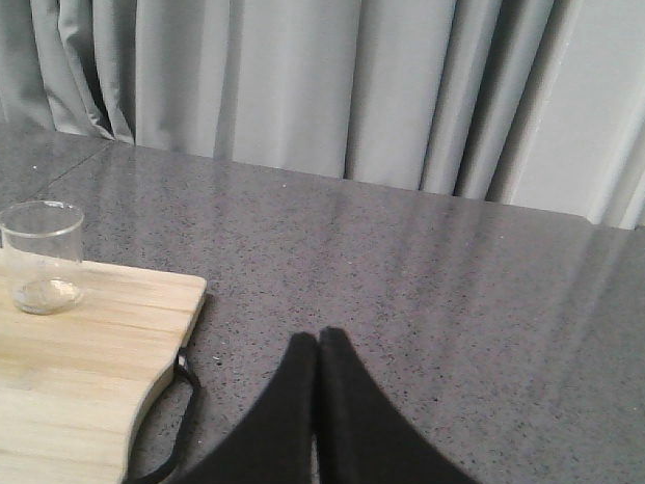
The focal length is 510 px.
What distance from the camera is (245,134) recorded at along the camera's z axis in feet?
2.367

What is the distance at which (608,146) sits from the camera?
69.3 cm

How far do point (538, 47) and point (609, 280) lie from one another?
0.315 meters

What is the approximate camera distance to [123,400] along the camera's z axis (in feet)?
0.928

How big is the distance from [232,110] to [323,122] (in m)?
0.131

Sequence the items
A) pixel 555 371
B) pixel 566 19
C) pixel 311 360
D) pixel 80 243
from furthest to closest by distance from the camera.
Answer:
pixel 566 19 > pixel 555 371 > pixel 80 243 > pixel 311 360

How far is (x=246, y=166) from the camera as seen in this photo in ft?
2.322

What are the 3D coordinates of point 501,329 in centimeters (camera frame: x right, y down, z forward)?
(15.4, 7.5, 44.2)

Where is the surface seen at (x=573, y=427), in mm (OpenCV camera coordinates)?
(170, 125, 349)

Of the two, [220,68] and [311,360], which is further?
[220,68]

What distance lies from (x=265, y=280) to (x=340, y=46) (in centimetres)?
35.3

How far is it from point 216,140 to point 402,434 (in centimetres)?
69.4

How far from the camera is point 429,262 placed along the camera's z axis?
53.4 centimetres

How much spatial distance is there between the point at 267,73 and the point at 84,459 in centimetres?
54.6

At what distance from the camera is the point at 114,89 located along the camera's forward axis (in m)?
0.670

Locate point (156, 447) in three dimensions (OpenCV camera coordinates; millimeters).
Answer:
(-91, 112, 283)

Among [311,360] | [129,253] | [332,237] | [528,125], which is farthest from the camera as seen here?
[528,125]

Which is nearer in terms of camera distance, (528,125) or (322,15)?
(322,15)

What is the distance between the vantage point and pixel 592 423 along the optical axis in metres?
0.357

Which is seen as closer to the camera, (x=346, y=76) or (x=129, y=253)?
(x=129, y=253)

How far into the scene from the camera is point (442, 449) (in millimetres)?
314

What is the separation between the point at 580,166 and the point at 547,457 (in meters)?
0.504

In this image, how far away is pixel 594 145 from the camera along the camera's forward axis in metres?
0.694
